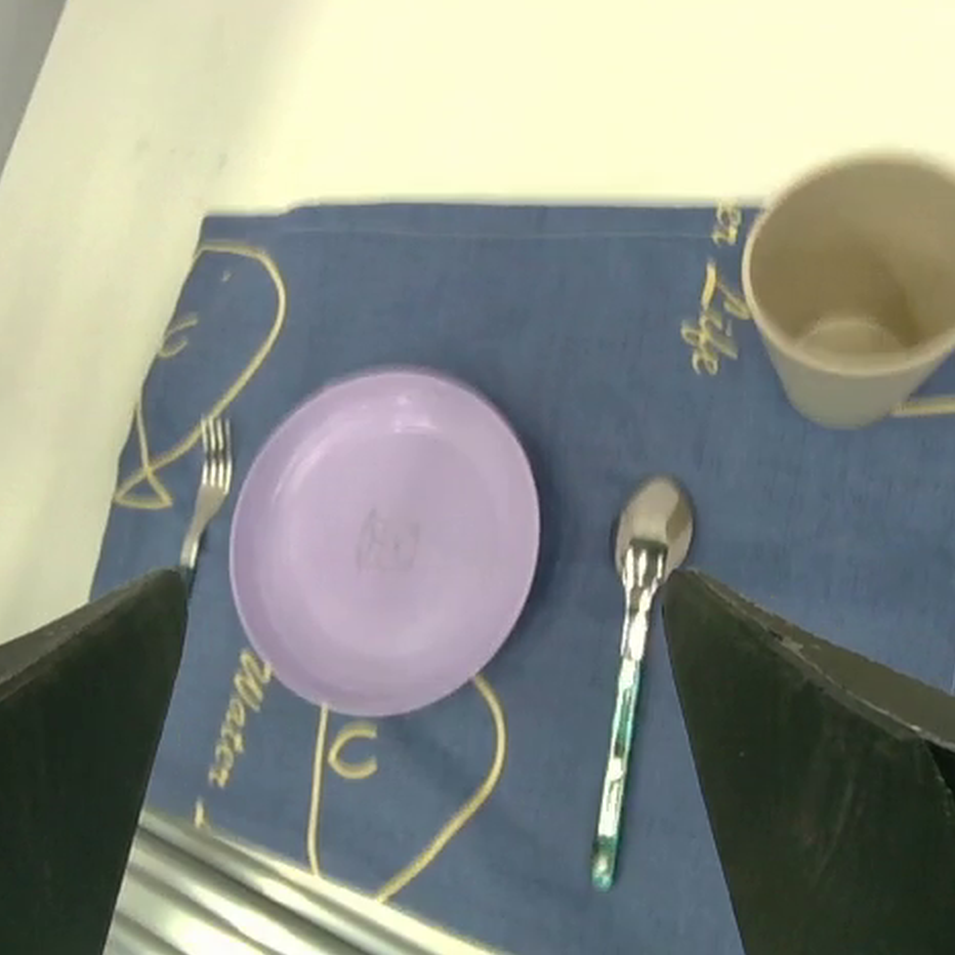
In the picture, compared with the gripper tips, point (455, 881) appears lower.
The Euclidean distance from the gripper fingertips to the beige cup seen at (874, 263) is 31.5 centimeters.
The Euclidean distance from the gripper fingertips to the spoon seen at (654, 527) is 30.0 centimeters.
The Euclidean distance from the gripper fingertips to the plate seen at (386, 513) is 34.2 centimeters.
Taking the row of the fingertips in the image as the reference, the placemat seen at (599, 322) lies above it.
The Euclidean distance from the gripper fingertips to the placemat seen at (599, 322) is 34.6 centimeters.
